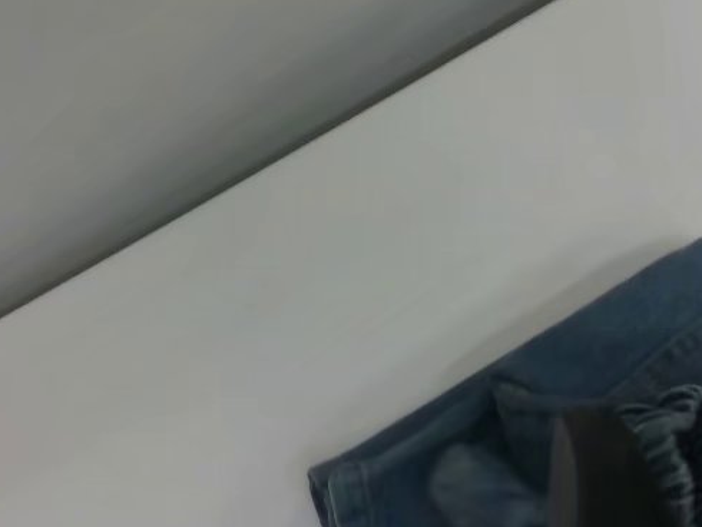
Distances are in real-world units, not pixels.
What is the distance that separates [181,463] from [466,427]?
151mm

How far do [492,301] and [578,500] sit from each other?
1.246ft

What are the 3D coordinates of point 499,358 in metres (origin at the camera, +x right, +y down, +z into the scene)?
(0.078, 0.050, 0.459)

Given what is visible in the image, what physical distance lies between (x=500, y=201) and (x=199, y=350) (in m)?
0.19

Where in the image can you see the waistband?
[699,466]

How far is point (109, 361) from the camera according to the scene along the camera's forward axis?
49.9cm

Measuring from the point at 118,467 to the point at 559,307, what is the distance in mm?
249

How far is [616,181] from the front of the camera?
494 millimetres

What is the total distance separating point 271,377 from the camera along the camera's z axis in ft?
1.57

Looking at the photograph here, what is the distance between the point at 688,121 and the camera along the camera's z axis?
0.50 metres

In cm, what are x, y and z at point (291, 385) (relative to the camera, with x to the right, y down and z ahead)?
(-3.2, 6.6, 47.5)

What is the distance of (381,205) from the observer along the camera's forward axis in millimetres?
516

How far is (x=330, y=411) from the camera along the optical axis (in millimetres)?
464

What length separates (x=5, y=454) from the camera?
481 mm

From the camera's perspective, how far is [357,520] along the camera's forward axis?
0.43m
